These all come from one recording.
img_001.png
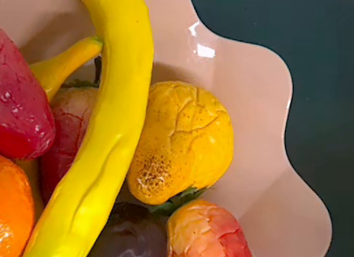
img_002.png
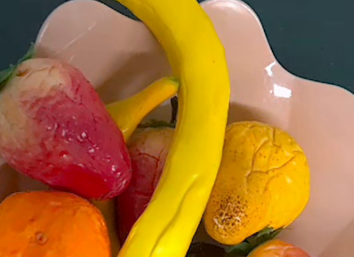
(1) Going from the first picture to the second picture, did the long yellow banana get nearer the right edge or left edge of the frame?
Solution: right edge
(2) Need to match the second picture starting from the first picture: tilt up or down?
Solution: up
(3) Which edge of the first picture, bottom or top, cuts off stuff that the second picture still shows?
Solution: top
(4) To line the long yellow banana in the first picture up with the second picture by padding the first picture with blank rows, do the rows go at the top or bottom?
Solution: top
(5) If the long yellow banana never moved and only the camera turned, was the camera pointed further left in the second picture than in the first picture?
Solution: yes
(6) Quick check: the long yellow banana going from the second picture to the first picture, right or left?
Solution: left
